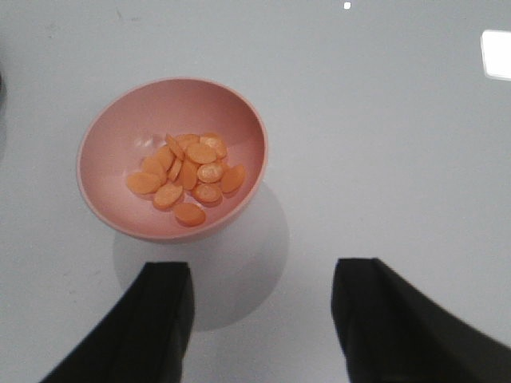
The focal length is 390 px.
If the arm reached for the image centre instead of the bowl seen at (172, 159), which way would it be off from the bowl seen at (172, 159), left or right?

right

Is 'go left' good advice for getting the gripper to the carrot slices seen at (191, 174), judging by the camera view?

yes

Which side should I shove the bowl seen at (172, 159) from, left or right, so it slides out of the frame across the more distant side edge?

left

